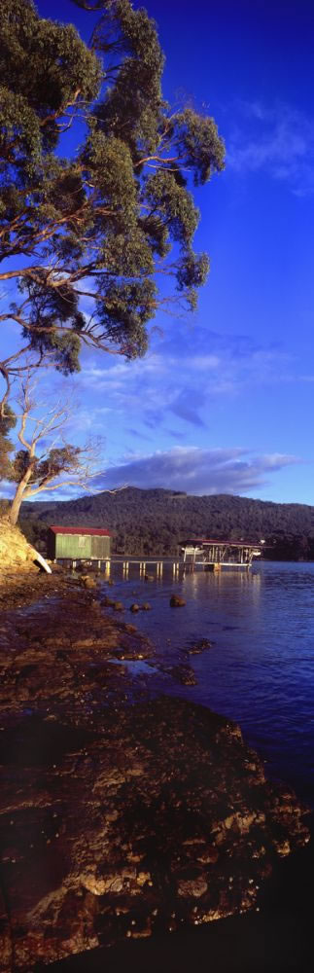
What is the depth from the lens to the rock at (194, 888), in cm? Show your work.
Edge pixels: (178, 887), (208, 887)
Actual size parallel to the image plane ≈ 20.2 cm
Size in the image = 208 - 178 = 30 px
Focal length ≈ 520 px
Depth = focal length · actual size / size in the image = 520 · 20.2 / 30 = 350.1 cm
